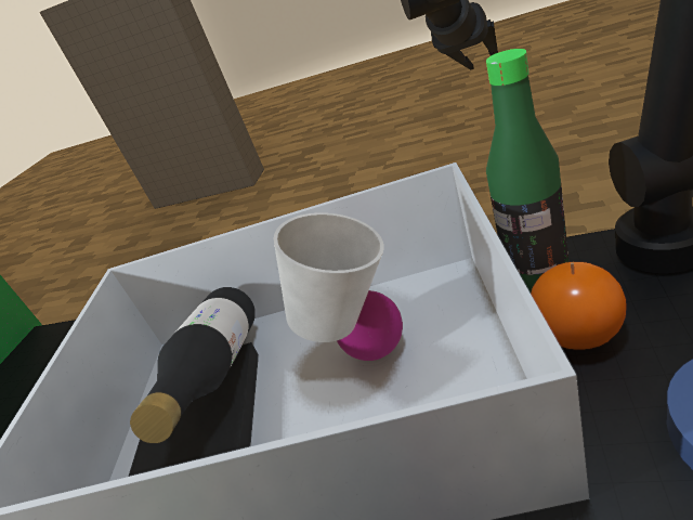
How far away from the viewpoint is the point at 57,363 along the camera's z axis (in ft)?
1.512

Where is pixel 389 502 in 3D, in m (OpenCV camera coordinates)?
(0.028, 0.156, 0.334)

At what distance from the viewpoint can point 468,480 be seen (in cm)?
32.5

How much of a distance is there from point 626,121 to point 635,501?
89.33 inches

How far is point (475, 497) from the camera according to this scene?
33.5 cm

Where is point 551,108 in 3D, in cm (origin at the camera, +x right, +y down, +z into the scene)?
(101.6, -74.8, 256.3)

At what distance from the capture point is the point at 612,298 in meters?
0.403

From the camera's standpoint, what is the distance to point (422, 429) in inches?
11.70

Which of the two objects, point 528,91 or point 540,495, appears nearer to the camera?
point 540,495

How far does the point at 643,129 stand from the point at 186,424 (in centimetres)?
47.5

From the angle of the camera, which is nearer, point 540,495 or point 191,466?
point 191,466

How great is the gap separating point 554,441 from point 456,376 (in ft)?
0.493

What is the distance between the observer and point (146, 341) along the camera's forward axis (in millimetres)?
609

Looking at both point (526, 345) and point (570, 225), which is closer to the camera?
point (526, 345)

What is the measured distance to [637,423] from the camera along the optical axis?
37.3cm

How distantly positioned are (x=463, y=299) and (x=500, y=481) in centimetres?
23.1

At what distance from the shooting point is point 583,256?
0.536 m
